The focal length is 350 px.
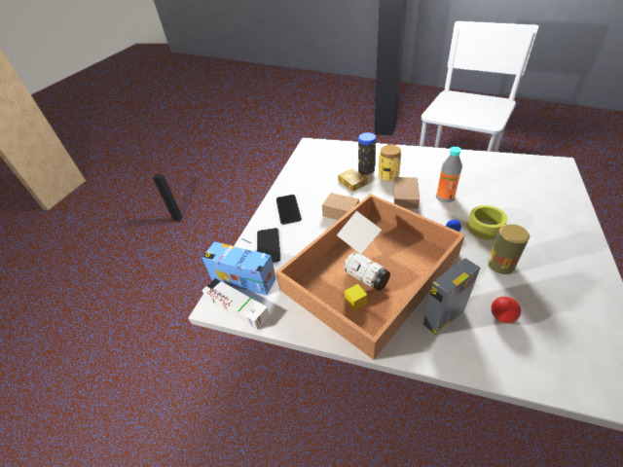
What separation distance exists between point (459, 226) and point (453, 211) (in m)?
0.110

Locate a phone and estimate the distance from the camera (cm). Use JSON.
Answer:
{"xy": [288, 209], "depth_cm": 115.2}

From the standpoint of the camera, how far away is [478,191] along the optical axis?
1148 millimetres

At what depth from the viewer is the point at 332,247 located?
1.016 meters

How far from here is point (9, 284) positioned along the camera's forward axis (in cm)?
197.4

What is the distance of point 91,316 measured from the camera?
69.27 inches

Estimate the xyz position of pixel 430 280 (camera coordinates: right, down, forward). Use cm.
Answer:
(28.7, 11.4, 84.2)

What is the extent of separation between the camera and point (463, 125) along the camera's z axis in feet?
6.280

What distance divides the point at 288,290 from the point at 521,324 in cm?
54.5

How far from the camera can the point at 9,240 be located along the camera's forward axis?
2260 mm

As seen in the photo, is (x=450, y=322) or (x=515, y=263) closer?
(x=450, y=322)

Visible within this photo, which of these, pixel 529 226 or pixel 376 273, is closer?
pixel 376 273

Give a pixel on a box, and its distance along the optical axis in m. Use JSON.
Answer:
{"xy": [450, 295], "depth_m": 0.698}

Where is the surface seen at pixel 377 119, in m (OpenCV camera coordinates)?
(0.516, -0.899, 2.743)

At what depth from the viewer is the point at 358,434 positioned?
1.268 meters

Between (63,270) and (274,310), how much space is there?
69.04 inches

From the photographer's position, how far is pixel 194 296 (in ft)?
5.894

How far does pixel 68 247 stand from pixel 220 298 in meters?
1.812

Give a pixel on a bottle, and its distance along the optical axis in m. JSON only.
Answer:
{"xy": [450, 176], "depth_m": 1.052}

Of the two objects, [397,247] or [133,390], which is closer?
[397,247]
